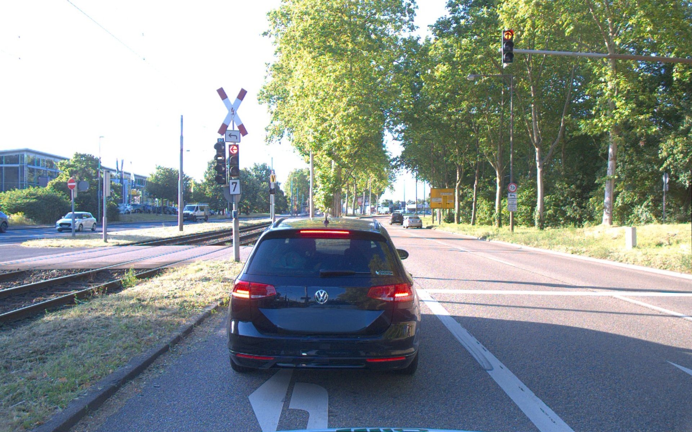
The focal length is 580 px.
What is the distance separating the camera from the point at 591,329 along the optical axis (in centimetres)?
787

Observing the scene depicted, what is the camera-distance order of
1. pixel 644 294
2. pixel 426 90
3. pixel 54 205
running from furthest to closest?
pixel 54 205, pixel 426 90, pixel 644 294

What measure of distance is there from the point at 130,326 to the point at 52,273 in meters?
9.42

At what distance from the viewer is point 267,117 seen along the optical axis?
62272 millimetres

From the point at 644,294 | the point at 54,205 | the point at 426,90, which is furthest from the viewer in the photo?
the point at 54,205

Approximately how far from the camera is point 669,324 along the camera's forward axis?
27.5 feet

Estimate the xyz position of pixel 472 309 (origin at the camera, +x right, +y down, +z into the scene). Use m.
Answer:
(1.95, 1.49, 9.42)

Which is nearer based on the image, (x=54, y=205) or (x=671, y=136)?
(x=671, y=136)

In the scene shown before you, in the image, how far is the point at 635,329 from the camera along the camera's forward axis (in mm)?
8021

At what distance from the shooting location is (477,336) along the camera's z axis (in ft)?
24.3

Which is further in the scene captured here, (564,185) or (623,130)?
(564,185)

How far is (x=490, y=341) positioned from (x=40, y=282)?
11290mm

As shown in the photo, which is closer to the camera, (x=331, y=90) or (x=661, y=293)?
(x=661, y=293)

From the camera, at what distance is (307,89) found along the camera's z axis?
4001 cm

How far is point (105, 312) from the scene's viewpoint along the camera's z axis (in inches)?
319

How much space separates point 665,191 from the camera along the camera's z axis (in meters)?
36.0

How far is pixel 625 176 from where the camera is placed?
35534 millimetres

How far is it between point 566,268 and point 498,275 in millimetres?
3637

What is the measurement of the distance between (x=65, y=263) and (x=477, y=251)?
1552 cm

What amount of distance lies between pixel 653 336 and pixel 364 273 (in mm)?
4827

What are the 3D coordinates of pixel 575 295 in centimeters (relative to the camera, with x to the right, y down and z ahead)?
(436, 154, 1137)

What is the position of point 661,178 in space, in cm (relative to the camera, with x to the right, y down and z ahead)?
(1849, -194, 3471)

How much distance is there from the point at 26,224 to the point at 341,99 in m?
35.1
